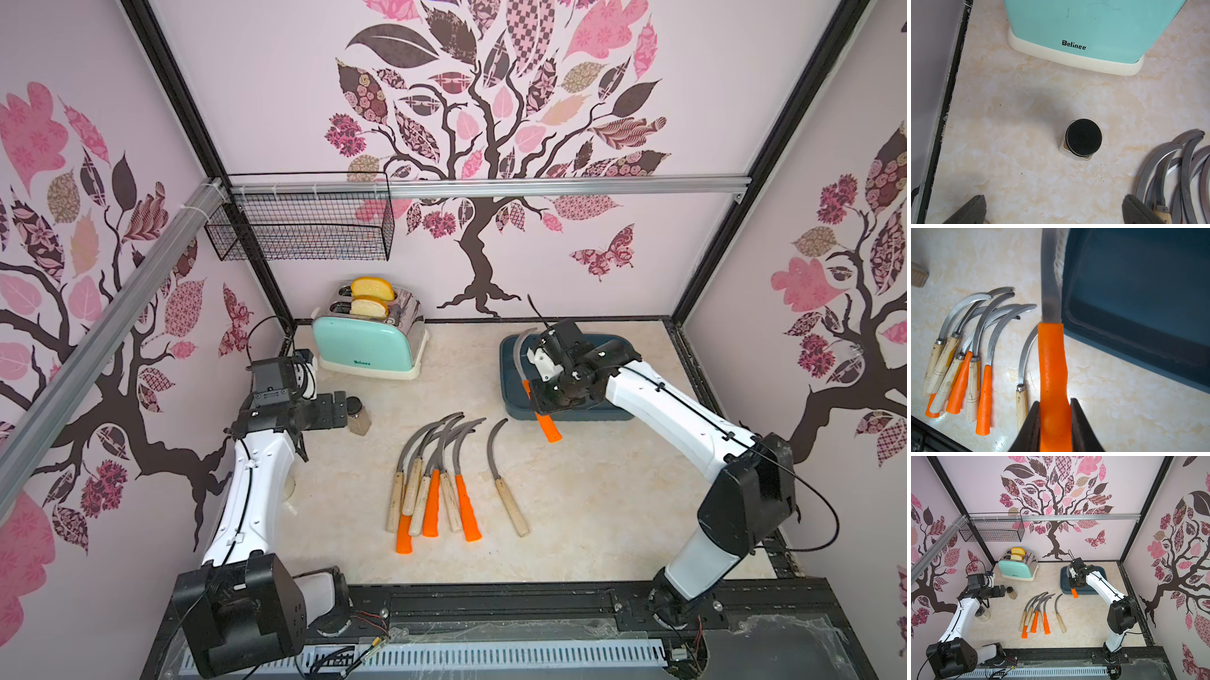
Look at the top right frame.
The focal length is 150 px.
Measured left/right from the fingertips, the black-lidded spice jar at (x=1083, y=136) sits 3.8 cm right.
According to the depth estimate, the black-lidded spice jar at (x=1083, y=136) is 17.4 cm from the camera.
